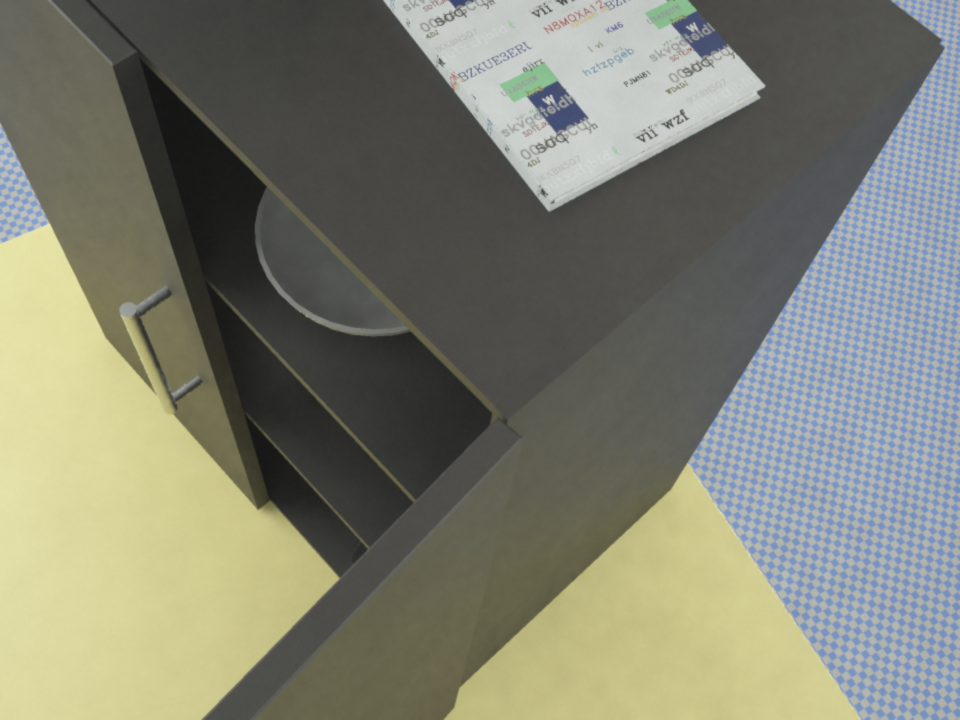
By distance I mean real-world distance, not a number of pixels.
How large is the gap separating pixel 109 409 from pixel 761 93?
0.804 meters

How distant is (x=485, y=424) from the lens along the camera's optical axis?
2.361 ft

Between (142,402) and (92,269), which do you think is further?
(142,402)

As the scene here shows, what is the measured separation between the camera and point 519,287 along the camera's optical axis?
20.31 inches

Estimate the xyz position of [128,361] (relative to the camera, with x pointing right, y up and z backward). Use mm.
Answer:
(-348, -1, -1182)

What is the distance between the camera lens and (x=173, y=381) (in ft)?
3.389

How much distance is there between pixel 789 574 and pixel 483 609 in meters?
1.142

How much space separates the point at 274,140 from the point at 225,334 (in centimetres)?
45.3

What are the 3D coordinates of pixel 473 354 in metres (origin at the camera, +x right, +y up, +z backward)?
(-0.003, 0.002, -0.501)

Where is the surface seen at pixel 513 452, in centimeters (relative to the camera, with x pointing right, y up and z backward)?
(1.4, -3.8, -48.9)

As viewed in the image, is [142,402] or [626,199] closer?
[626,199]

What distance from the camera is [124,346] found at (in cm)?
113.5

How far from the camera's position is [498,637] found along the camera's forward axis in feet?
3.338

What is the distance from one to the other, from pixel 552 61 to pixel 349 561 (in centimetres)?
66.5

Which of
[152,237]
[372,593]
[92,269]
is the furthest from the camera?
[92,269]

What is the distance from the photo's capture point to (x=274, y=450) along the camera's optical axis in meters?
1.159

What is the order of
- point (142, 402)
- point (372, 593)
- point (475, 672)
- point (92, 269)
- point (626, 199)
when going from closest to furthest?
point (372, 593) < point (626, 199) < point (92, 269) < point (475, 672) < point (142, 402)

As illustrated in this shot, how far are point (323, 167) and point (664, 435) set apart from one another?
409mm

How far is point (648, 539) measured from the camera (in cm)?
115.2

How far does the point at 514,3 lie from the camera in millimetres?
572

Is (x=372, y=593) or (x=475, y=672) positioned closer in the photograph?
(x=372, y=593)

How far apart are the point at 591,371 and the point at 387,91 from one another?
16.2 cm

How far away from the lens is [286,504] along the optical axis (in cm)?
113.6
